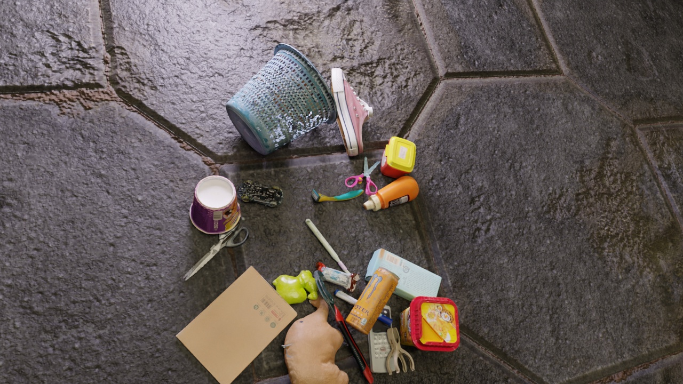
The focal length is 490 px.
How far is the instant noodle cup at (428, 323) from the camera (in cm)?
110.7
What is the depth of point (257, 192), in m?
1.133
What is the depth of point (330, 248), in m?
1.148
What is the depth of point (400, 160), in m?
1.235
